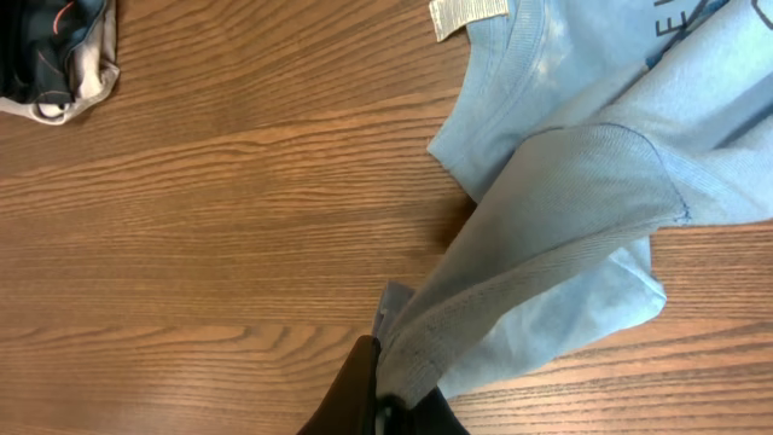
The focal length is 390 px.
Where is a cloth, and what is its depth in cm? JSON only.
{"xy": [643, 164], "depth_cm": 21.2}
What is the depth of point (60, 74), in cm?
30.1
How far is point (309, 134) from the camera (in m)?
0.290
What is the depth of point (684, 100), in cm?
20.9
